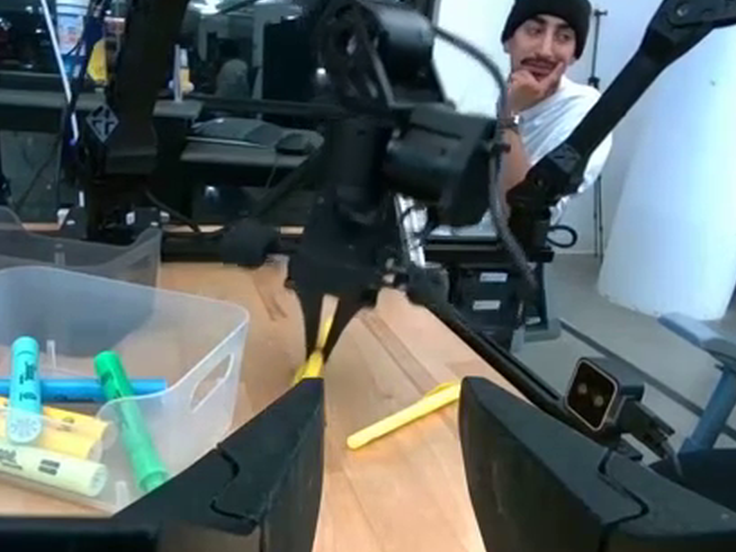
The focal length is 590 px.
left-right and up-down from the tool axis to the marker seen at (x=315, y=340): left 3.5 centimeters / down 14.6 centimeters
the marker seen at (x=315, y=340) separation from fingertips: 39.0 centimeters
